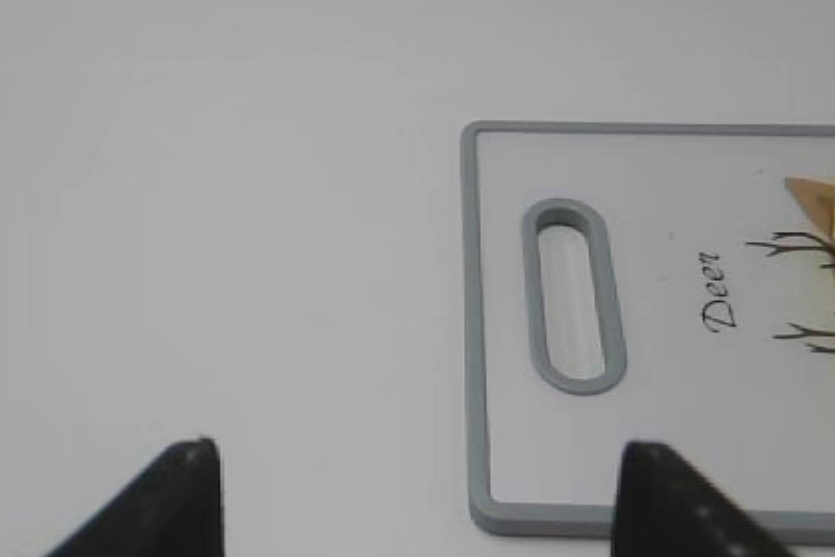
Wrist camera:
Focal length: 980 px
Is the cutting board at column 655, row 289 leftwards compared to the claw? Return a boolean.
false

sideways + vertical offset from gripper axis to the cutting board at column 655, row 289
right by 0.112 m, down by 0.099 m

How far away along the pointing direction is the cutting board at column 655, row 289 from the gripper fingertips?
approx. 0.312 m

